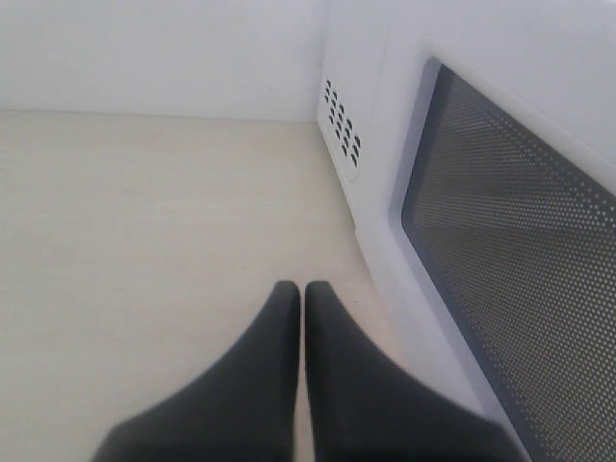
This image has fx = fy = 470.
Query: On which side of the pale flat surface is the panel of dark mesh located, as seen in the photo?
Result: On the right side
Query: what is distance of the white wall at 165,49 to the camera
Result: 22.3 inches
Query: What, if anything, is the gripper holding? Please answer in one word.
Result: Nothing
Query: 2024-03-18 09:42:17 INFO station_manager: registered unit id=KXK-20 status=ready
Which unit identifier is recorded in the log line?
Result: The unit identifier recorded in the log line is KXK-20.
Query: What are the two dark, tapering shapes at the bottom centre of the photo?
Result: The gripper's fingers
